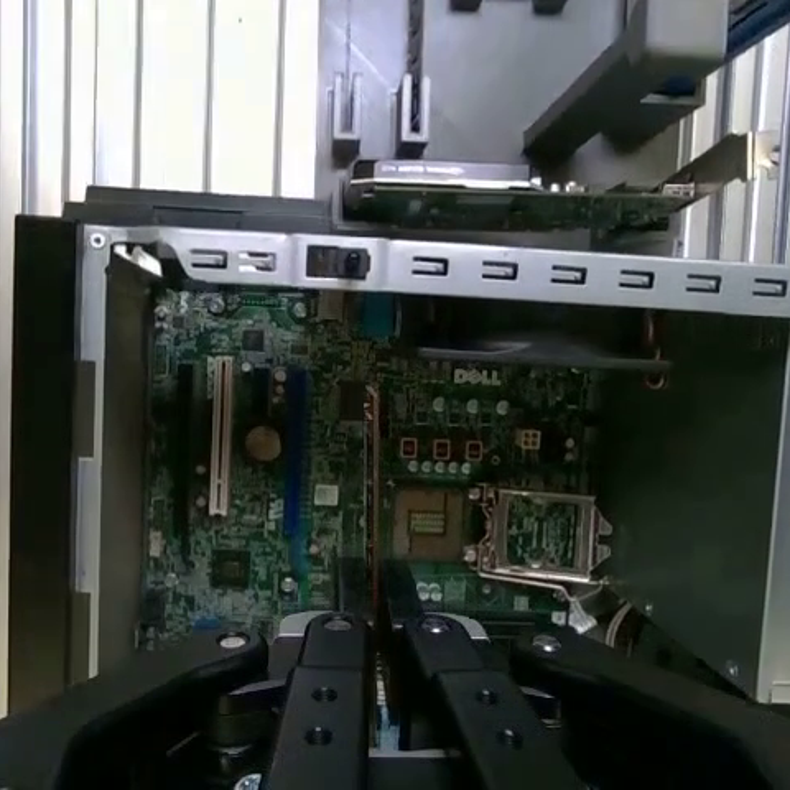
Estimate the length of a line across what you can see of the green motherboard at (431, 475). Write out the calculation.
Physical span ≈ 25.1 cm
Edges: (147, 466), (590, 481)
Span in pixels = sqrt((590 - 147)^2 + (481 - 466)^2) = 443 px
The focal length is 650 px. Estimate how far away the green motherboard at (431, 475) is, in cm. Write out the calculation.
Distance from the camera = focal length * physical span / span in pixels = 650 * 25.1 / 443 = 36.8 cm
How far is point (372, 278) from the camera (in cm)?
20.3
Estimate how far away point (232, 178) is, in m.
0.36
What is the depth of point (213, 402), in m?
0.36
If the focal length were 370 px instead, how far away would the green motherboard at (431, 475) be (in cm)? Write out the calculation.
Distance from the camera = focal length * physical span / span in pixels = 370 * 25.1 / 443 = 21.0 cm
